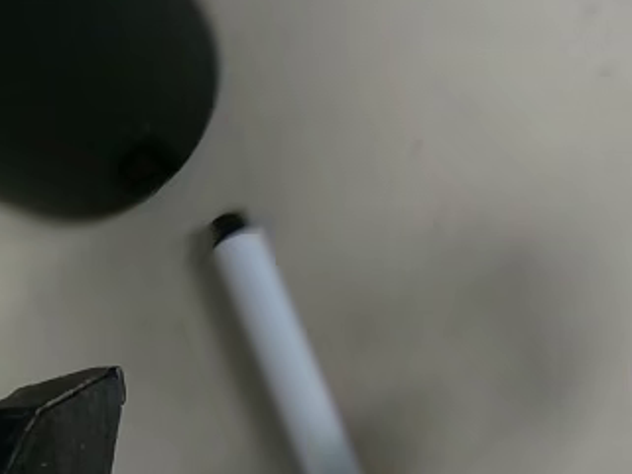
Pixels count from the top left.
[request] camera to the black-capped marker @ (302,412) distance pls
Answer in inches. Roughly is fine.
[reply] ~5 inches
[request] At what distance from the camera does pixel (532,213) appear (inches)? Roughly is fine.
[reply] ~5 inches
[request] In this picture, how far from the camera is pixel (373,421) (inches)? Roughly is fine.
[reply] ~5 inches
[request] Camera distance of pixel (203,16) (inches)? Roughly is fine.
[reply] ~6 inches
[request] Could you check which is nearer to the camera, pixel (215,158) or pixel (353,461)?
[reply] pixel (353,461)
[request] What's the distance between pixel (353,461) and pixel (532,213) (inches)? Roughly is fine.
[reply] ~2 inches
